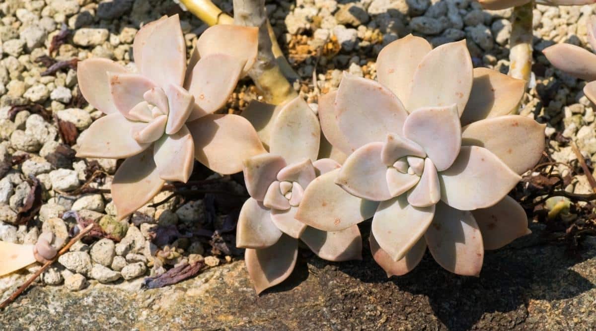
[request] how far away is the surface at 404,199 from the camera in this shot
[reply] 40.1 cm
[request] What distance is the pink succulent leaf located at 509,140 from the camera at?
[reply] 39.3 cm
[request] The succulent rosette located at 426,158 is how far from the camera?
[reply] 39.5 cm
[request] Tell me the distance between the succulent rosette located at 426,158 and the pink succulent leaf located at 509,140.
[reply] 3.4 cm
[request] Compute the depth of the surface at 235,183 in camera coordinates.
[reply] 50.2 cm
[request] Between the surface at 57,197 and the surface at 141,165, which is at greater depth?
[reply] the surface at 57,197
[request] Quick check: how far is the surface at 57,197 from the surface at 235,183?
[reply] 9.5 cm
